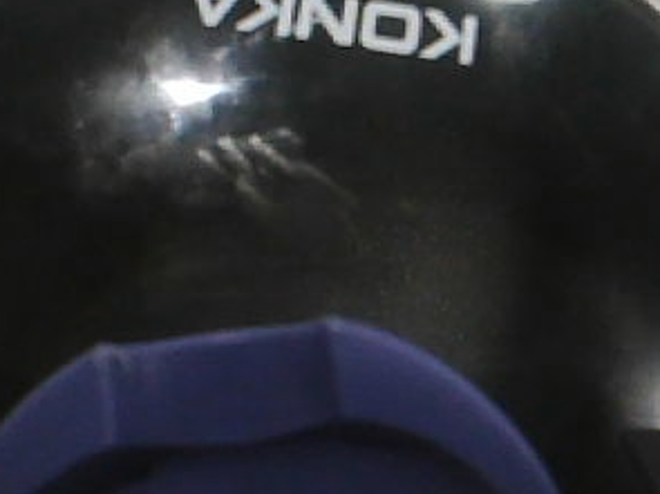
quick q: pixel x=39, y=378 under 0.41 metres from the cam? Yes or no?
yes
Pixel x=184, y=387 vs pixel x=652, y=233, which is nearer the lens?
pixel x=184, y=387
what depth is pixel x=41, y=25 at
0.153 metres
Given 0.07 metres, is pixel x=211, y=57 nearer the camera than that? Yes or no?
no
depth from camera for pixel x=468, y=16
0.157 metres
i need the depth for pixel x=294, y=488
0.088 metres
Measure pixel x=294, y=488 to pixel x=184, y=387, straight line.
0.012 metres
